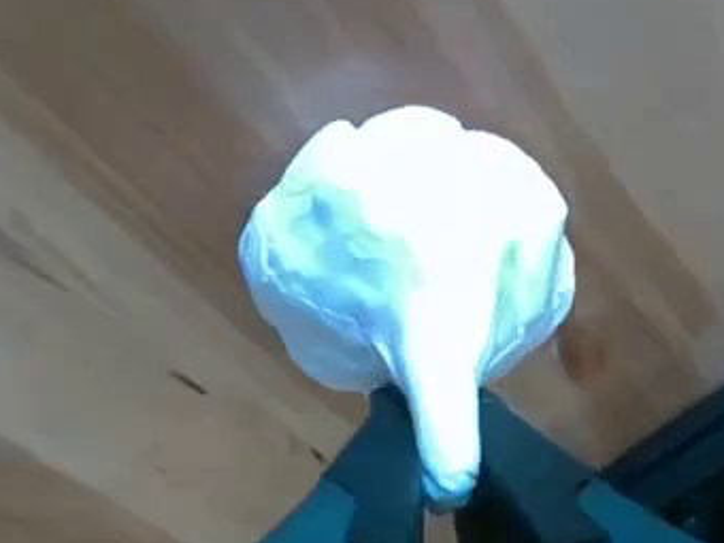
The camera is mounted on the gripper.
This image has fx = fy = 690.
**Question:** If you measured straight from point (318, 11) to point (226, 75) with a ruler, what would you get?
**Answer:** My estimate is 0.019m.

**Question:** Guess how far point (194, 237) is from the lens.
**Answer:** Roughly 0.136m from the viewpoint.

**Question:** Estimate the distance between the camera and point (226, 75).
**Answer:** The depth is 0.123m.

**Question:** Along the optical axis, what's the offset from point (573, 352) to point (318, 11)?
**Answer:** Something like -0.050m.

